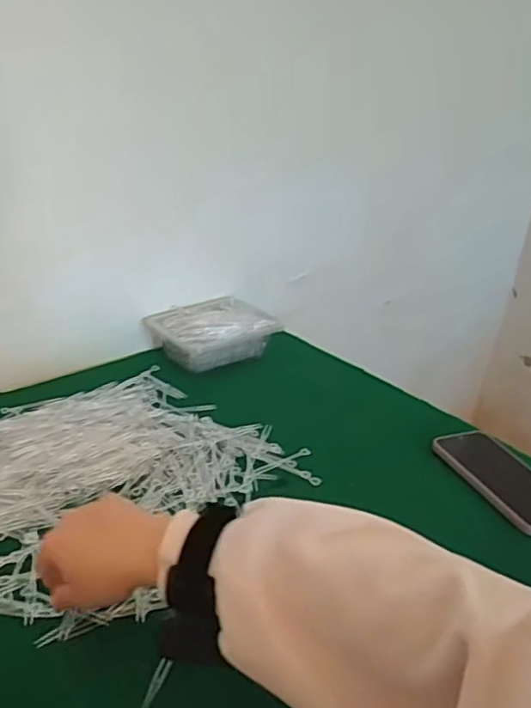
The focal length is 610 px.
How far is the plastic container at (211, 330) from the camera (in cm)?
94.0
